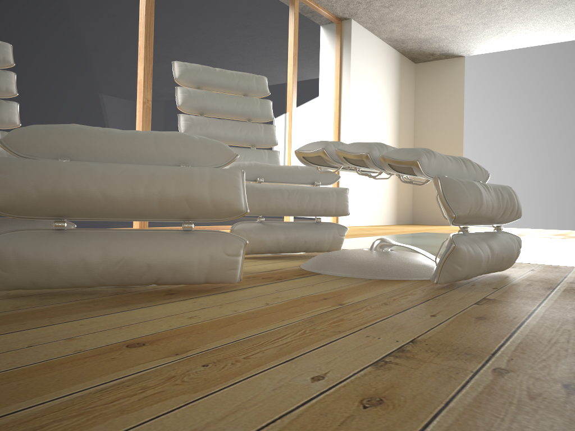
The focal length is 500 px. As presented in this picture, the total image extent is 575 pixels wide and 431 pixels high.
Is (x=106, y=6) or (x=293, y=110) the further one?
(x=293, y=110)

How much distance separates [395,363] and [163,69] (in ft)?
11.3

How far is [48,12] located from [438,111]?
18.8 feet

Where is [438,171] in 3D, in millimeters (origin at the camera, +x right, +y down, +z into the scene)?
(440, -85, 1453)

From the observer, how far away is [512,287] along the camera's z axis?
1.38m

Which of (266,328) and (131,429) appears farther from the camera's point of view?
(266,328)

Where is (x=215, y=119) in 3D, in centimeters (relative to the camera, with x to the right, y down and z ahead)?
(-37, -42, 258)

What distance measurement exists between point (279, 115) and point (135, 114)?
1.77m

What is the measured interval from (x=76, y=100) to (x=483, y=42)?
214 inches

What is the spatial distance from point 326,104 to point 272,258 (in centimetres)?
399

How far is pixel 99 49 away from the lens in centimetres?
327

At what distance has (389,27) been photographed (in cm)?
613

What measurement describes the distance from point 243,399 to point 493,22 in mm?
6315

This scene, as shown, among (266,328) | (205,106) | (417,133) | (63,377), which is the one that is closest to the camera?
(63,377)

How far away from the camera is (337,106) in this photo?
591 centimetres

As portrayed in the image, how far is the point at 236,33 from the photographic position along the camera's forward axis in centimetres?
440

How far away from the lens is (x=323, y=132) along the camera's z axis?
5.65 meters

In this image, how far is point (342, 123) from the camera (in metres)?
5.90

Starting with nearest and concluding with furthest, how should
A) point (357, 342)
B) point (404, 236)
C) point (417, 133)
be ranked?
1. point (357, 342)
2. point (404, 236)
3. point (417, 133)

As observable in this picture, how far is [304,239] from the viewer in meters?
2.07

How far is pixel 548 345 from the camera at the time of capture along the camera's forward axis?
78 centimetres

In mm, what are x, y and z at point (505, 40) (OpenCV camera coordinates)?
(2831, -2084, 6460)

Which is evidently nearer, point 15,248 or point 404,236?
point 15,248
